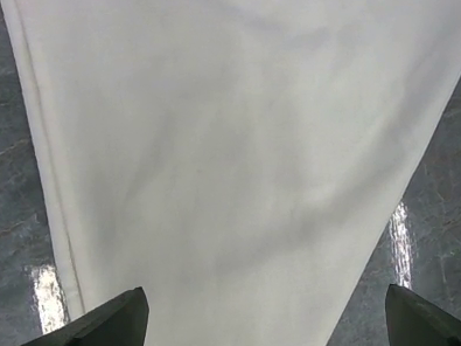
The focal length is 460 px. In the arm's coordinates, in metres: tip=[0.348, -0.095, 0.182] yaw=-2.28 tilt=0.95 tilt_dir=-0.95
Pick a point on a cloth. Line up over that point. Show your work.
Cloth: at (234, 116)
Where the gripper would land: (191, 276)
Error right in the picture: about 0.029 m
Error up in the picture: about 0.111 m
Picture right, in the arm's axes = (cos(yaw), sin(yaw)) = (cos(-2.28), sin(-2.28)) = (-0.651, -0.759)
Picture up, in the arm's axes = (-sin(yaw), cos(yaw)) = (0.759, -0.651)
Move = error right * picture right + error up * picture up = 0.029 * (-0.651, -0.759) + 0.111 * (0.759, -0.651) = (0.065, -0.094) m
Goal = tip + move = (0.348, -0.095) + (0.065, -0.094) = (0.413, -0.189) m
Length of the move = sqrt(0.065^2 + (-0.094)^2) = 0.114 m
Already lined up (within 0.02 m)? 0.114 >= 0.02, so no
